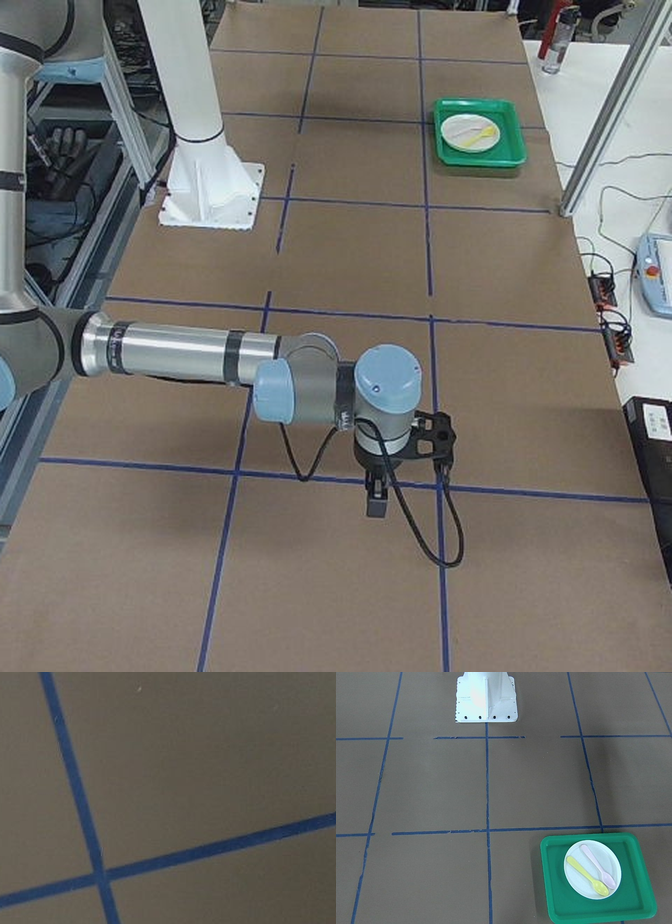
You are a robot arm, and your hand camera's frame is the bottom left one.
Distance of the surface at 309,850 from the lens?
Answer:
about 38.5 cm
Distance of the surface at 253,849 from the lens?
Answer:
about 38.3 cm
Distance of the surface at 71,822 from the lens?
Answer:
about 37.6 cm
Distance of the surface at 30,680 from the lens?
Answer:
about 37.8 cm
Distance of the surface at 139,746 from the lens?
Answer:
about 38.1 cm
